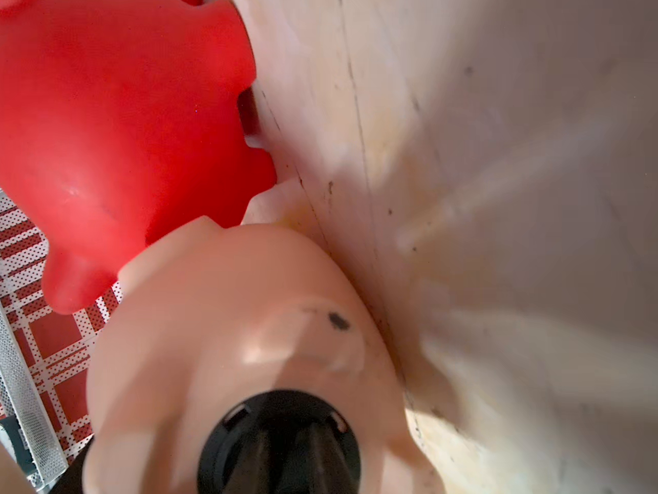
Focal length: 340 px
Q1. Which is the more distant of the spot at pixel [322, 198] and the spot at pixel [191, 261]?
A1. the spot at pixel [322, 198]

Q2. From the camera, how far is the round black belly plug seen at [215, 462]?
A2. 3.1 inches

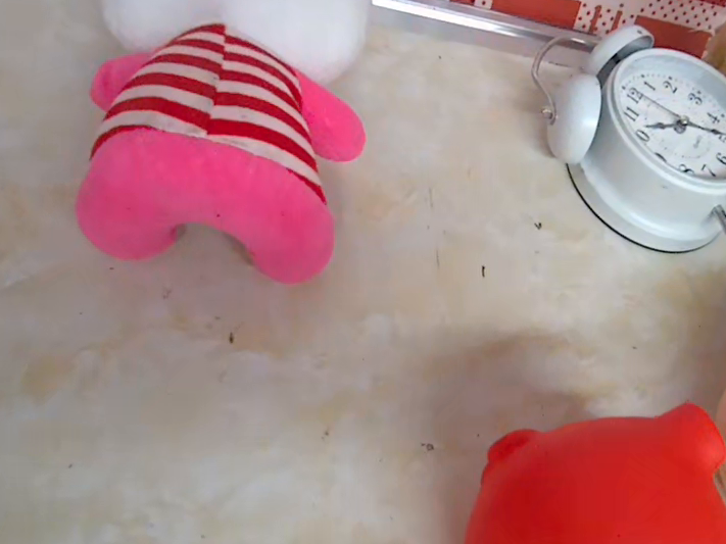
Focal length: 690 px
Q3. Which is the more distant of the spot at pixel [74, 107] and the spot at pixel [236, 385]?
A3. the spot at pixel [74, 107]

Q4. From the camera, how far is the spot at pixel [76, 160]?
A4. 14.4 inches

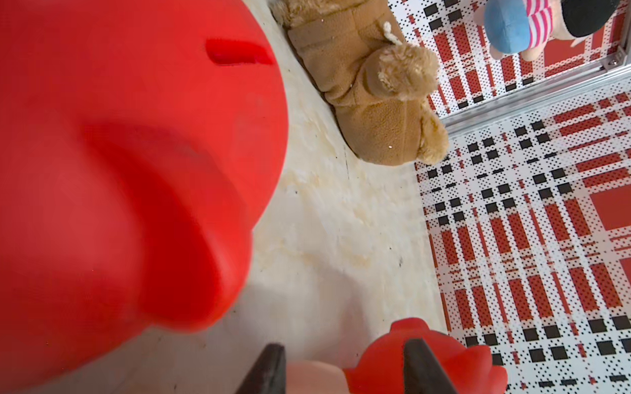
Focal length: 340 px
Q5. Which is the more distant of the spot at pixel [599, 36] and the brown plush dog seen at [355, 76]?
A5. the spot at pixel [599, 36]

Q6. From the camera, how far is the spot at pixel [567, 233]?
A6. 24.3 inches

